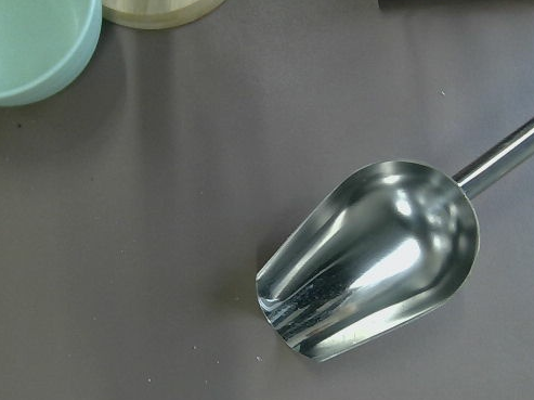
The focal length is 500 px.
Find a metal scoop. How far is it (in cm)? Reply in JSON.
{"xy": [376, 261], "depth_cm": 32.0}
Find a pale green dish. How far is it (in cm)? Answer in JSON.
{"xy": [8, 40], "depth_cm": 35.4}
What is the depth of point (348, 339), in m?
0.33
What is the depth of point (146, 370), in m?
0.34
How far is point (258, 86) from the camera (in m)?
0.35
